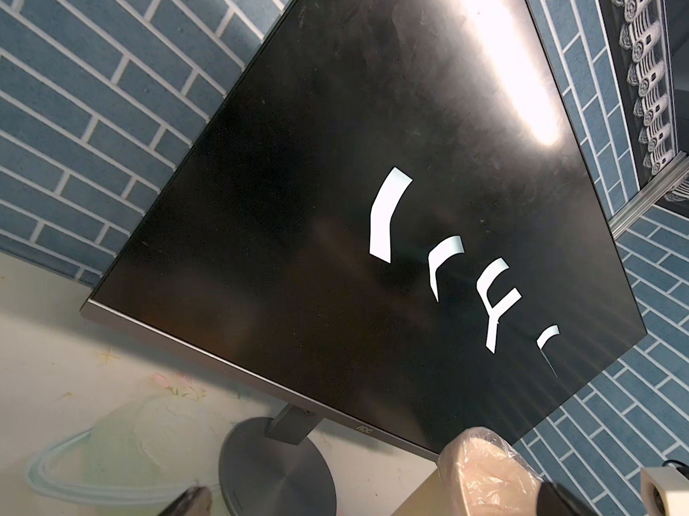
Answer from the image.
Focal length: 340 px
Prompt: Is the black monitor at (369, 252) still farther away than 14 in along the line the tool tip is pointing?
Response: no

